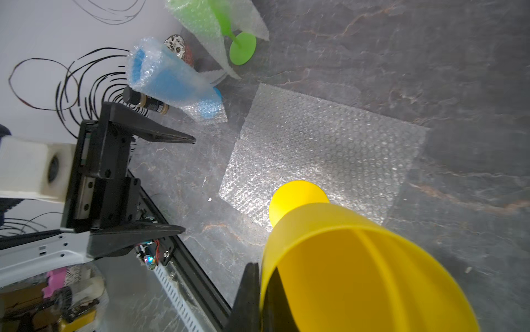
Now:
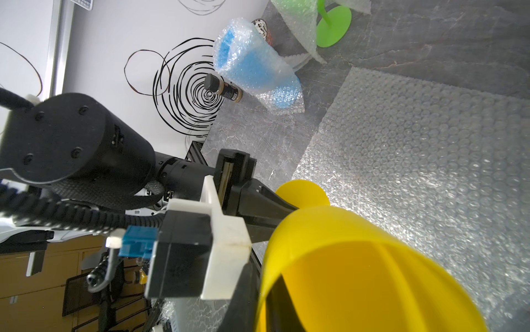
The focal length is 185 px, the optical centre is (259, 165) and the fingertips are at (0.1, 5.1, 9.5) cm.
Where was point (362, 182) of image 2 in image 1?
[275, 176]
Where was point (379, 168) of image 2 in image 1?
[285, 164]
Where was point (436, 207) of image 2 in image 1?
[322, 187]
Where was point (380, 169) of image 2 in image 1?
[286, 164]
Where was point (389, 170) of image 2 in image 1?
[292, 165]
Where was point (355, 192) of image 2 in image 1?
[271, 186]
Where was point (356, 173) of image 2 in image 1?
[271, 170]
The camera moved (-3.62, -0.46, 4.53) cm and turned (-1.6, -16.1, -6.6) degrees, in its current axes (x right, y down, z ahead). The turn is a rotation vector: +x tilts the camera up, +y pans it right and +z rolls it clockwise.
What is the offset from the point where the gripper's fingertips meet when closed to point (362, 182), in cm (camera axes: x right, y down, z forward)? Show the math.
Match in image 1: (275, 176)
Lens distortion: small
With the camera's turn undone = (275, 176) rotated by (1.6, 16.1, 6.6) degrees = (329, 176)
Disparity in x = 329 - 362 = -33 px
Pixels from centre = 329 - 259 = 70 px
Depth = (focal length * move right - pixels from centre * move ahead) / disparity = (185 * (-3.62) - 70 * 4.53) / (-33) = (-669.7 - 317.1) / (-33) = -986.8 / (-33) = 29.9 cm
Right of the camera ~ 16.6 cm
Down from the camera ~ 2.5 cm
Offset = (right, down, depth) - fingertips = (16.6, 2.5, 29.9) - (0.1, 5.1, 9.5) = (16.5, -2.6, 20.4) cm
Is that point where the fingertips would close? no
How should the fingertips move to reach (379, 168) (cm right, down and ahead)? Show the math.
Match in image 1: (285, 164)
Lens distortion: small
With the camera's turn undone = (285, 164) rotated by (1.6, 16.1, 6.6) degrees = (342, 165)
Disparity in x = 342 - 379 = -37 px
Pixels from centre = 342 - 259 = 83 px
Depth = (focal length * move right - pixels from centre * move ahead) / disparity = (185 * (-3.62) - 83 * 4.53) / (-37) = (-669.7 - 375.99) / (-37) = -1045.69 / (-37) = 28.3 cm
Right of the camera = (x - centre x) * depth / focal length = (379 - 259) * 28.3 / 185 = 18.4 cm
Down from the camera = (y - centre y) * depth / focal length = (168 - 165) * 28.3 / 185 = 0.5 cm
Offset = (right, down, depth) - fingertips = (18.4, 0.5, 28.3) - (0.1, 5.1, 9.5) = (18.3, -4.6, 18.8) cm
Is that point where the fingertips would close? no
